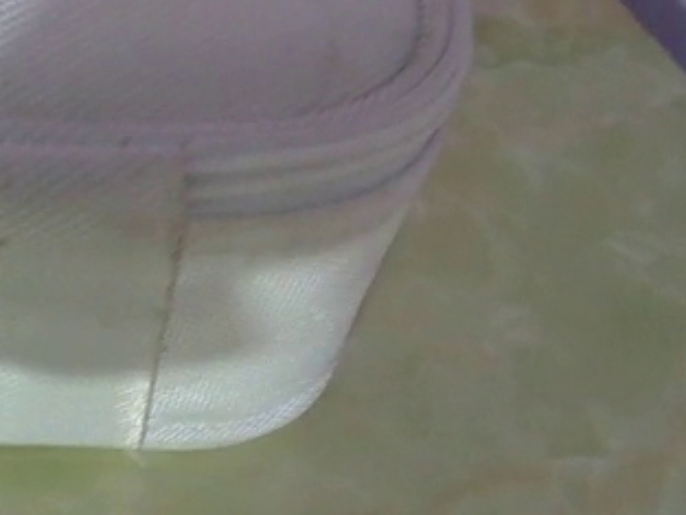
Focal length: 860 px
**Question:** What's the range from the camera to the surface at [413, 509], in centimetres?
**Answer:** 19.3 centimetres

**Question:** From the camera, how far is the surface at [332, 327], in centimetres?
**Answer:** 16.6 centimetres

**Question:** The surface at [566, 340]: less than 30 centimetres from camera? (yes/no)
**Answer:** yes

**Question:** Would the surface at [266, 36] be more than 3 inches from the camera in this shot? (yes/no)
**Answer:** yes

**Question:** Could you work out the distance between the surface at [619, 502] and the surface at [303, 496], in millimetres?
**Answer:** 75 millimetres

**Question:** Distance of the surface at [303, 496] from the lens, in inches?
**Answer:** 7.4 inches

